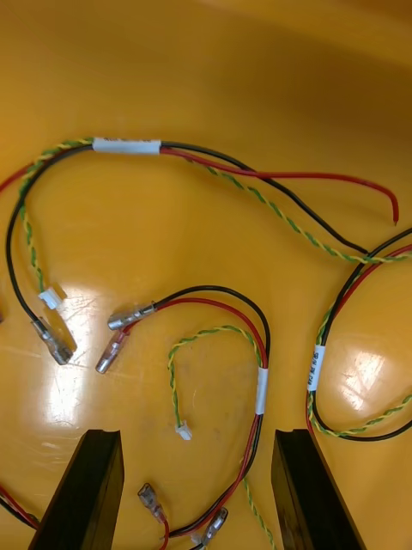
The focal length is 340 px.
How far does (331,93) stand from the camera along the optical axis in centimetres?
12.1

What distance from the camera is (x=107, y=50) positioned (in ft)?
0.379

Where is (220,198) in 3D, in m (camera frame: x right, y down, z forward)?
(0.008, -0.029, 0.131)

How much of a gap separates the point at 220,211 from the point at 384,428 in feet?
0.443

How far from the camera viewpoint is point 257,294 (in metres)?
0.144

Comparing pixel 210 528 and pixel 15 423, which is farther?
pixel 210 528

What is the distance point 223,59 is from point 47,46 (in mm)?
61

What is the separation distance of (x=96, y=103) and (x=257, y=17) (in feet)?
0.206

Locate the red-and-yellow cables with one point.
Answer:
(261, 390)

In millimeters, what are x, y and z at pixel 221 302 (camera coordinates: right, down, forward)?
(10, 12, 143)

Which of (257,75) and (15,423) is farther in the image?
(15,423)

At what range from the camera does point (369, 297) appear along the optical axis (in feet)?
0.478

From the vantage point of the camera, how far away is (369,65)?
119 mm

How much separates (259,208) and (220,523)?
6.59 inches

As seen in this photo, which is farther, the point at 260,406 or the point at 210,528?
the point at 210,528

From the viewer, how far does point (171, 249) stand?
137 millimetres

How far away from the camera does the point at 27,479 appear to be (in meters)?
0.171

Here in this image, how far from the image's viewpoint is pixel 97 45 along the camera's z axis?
11.5 centimetres
